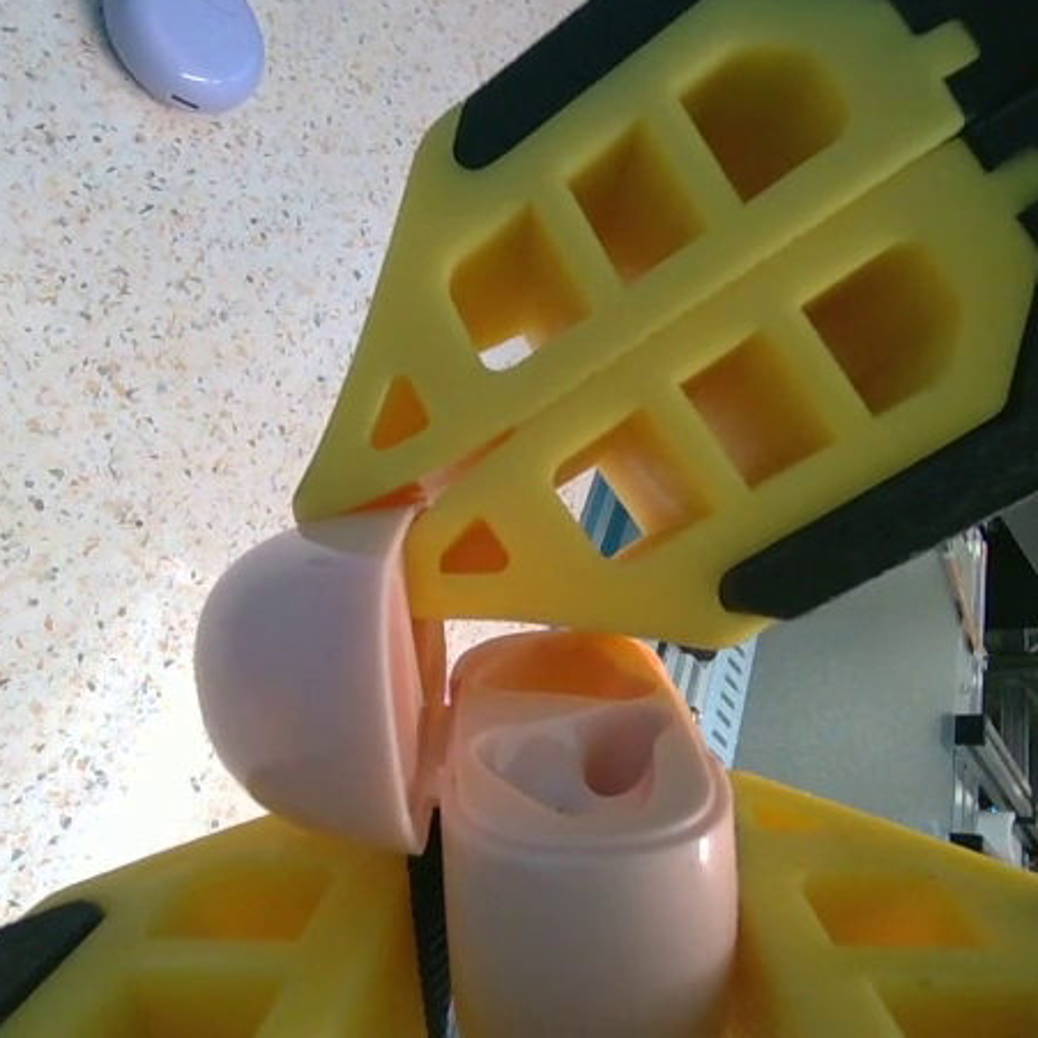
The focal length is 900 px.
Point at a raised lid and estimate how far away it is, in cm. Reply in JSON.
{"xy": [307, 670], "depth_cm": 6.2}
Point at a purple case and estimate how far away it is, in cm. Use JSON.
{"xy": [185, 28], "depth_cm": 26.8}
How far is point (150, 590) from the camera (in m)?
0.25
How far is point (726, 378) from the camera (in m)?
0.07
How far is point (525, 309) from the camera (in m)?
0.09
